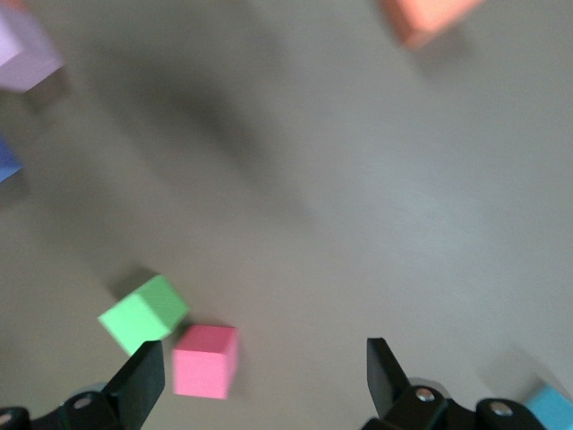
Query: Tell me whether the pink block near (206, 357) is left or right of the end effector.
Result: left
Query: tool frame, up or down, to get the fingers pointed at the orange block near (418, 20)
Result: up
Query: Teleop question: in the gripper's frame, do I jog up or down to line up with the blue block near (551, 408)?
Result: down
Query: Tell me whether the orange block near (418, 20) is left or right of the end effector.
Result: right
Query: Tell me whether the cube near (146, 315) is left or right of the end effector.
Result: left
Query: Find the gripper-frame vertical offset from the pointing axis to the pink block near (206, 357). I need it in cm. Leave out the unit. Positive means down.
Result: 12.7
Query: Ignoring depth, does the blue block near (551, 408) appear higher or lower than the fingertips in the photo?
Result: lower
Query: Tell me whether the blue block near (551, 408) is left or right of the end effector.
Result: right
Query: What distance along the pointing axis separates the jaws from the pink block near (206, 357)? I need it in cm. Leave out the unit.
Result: 21.7
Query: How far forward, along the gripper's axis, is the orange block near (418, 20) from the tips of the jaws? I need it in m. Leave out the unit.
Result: 0.178
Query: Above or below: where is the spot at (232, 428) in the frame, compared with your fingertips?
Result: below
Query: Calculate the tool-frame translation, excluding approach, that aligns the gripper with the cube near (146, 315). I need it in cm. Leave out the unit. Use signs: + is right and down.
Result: [-14.7, 7.7]
